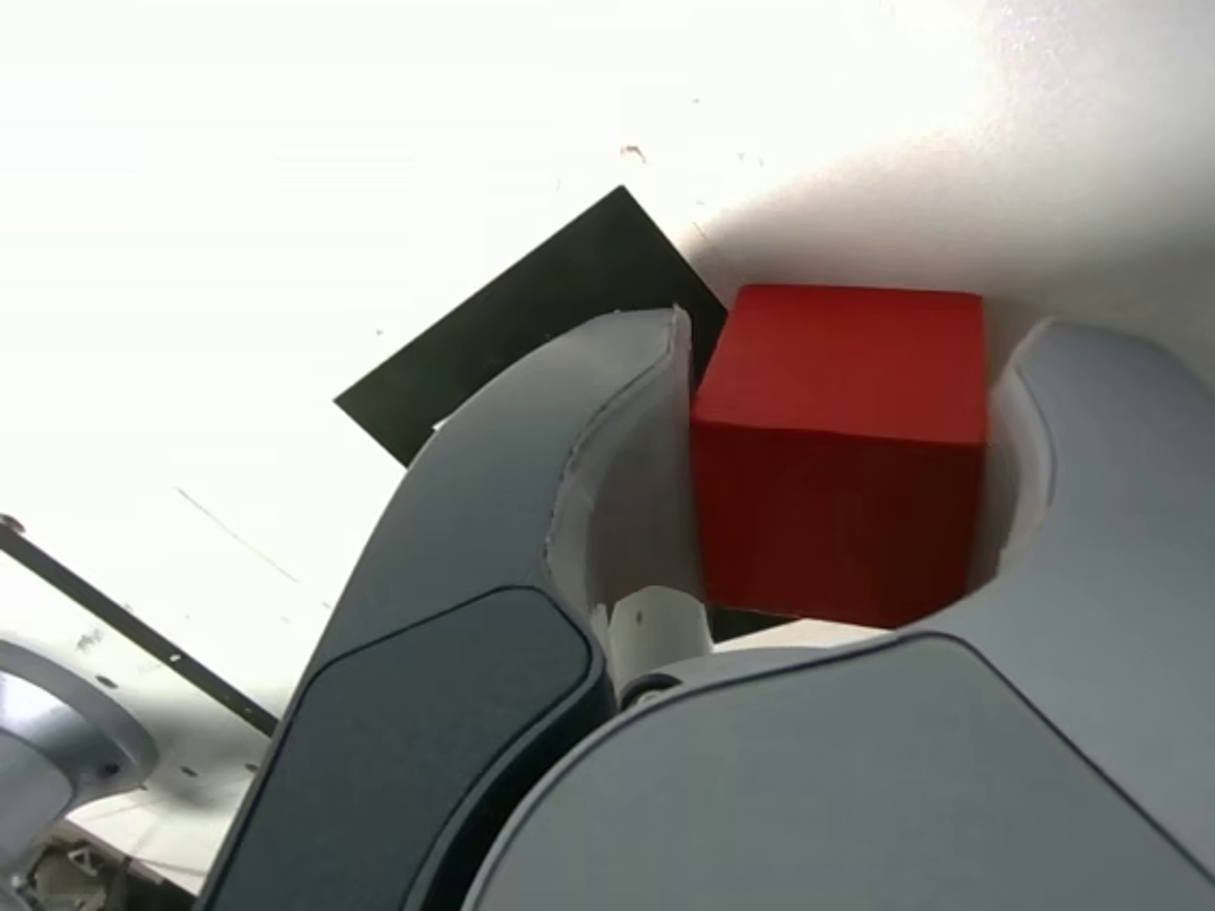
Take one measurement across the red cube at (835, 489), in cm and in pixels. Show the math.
Physical size: about 5.3 cm
Edge pixels: (830, 619), (844, 290)
Size in the image = sqrt((844 - 830)^2 + (619 - 290)^2) = 329 px
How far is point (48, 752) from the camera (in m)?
0.349
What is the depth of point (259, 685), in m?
0.307
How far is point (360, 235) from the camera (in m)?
0.165
